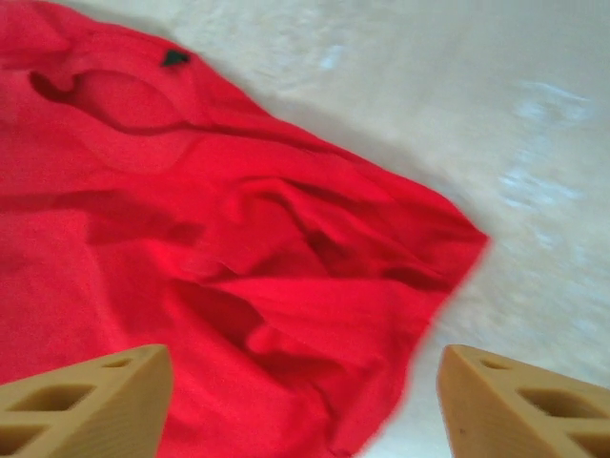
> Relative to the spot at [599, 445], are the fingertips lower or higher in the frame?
higher
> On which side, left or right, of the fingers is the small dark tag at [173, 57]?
left
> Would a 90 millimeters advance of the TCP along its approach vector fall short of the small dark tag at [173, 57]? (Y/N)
Y
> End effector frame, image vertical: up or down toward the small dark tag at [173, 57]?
up
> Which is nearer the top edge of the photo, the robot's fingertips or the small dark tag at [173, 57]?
the small dark tag at [173, 57]
